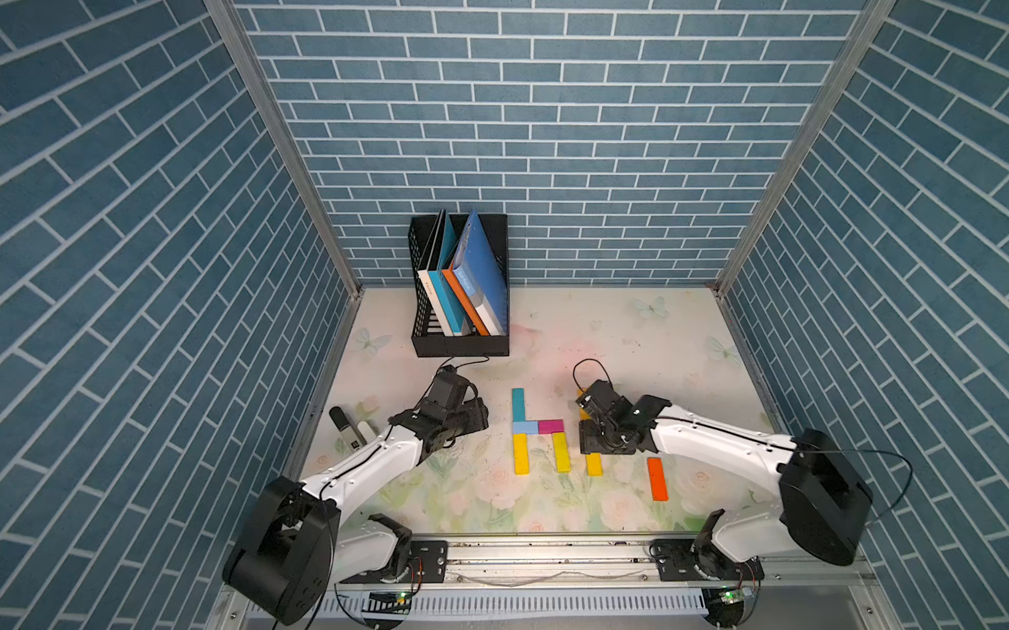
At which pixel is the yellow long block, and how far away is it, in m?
(521, 447), 0.898 m
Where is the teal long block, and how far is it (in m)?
(518, 401), 0.981 m
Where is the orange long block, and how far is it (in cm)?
(659, 493), 83.8 cm
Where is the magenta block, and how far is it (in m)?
(544, 427), 0.919 m
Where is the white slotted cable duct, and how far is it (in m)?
(348, 605), 0.713 m
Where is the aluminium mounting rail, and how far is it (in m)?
(573, 558), 0.769 m
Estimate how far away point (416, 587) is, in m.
0.727
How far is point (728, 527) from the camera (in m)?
0.624
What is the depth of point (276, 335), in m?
0.877
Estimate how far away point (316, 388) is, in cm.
105.7
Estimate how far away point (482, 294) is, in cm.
94.5
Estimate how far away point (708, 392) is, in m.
1.006
